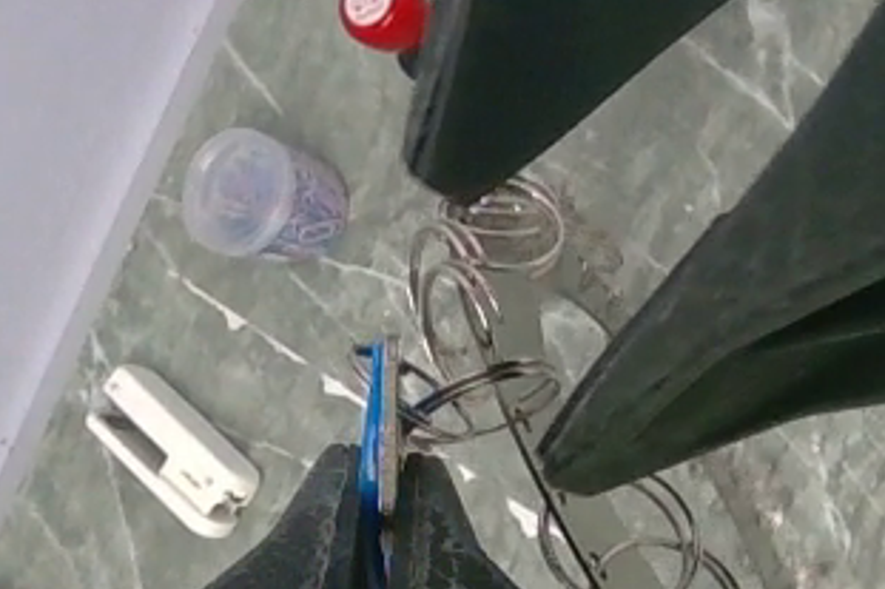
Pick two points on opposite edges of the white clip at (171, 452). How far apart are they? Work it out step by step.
True size ≈ 4.2 cm
Edges: (144, 481), (203, 419)
Size in the image = √((203 − 144)² + (481 − 419)²) = 86 px
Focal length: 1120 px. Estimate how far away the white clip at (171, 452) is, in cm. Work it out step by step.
Distance = focal length × true size ÷ size in the image = 1120 × 4.2 ÷ 86 = 54.7 cm
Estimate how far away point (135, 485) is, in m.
0.598
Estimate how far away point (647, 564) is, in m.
0.451
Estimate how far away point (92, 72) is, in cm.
59.5
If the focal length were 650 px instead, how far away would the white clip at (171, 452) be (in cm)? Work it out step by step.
Distance = focal length × true size ÷ size in the image = 650 × 4.2 ÷ 86 = 31.7 cm
